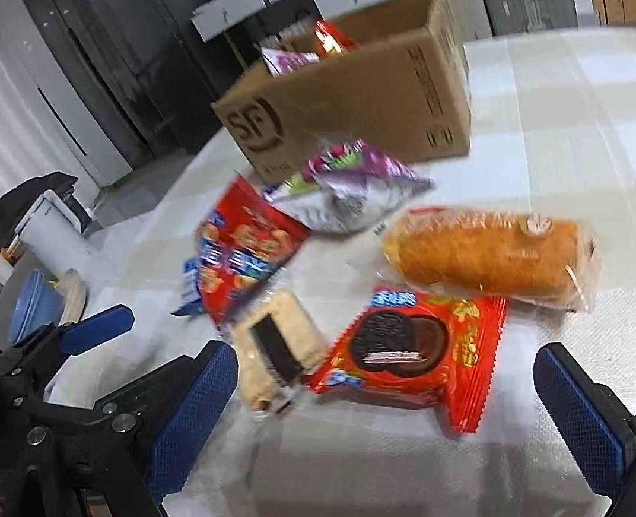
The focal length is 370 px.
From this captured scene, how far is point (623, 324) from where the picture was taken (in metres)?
0.124

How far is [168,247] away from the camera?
0.405 meters

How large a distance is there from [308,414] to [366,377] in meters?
0.054

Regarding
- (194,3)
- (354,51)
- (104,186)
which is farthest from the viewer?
(104,186)

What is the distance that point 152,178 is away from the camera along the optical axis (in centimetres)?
256.8

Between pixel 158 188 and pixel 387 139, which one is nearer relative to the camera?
pixel 387 139

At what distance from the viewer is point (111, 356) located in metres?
0.323

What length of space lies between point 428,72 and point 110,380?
1.225ft

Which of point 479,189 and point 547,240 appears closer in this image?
point 547,240

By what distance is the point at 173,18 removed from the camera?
1.575 m

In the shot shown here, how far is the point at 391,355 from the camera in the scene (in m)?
0.150

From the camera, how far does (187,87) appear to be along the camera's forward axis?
1.927m

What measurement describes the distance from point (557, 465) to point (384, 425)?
0.271 ft

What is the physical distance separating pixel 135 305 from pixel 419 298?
0.315 m

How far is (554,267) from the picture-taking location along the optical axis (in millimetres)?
130

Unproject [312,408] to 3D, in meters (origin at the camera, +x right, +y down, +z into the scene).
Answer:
(-0.005, 0.080, 0.185)

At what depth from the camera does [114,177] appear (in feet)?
9.840

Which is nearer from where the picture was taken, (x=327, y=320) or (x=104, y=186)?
(x=327, y=320)

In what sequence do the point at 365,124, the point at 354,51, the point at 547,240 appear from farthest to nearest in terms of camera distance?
the point at 365,124 > the point at 354,51 > the point at 547,240

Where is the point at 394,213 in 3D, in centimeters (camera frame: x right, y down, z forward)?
(5.4, -3.2, 25.3)

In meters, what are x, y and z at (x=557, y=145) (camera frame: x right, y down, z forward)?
(0.171, -0.083, 0.214)

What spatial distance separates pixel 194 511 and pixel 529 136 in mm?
350

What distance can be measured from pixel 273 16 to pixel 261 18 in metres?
0.073
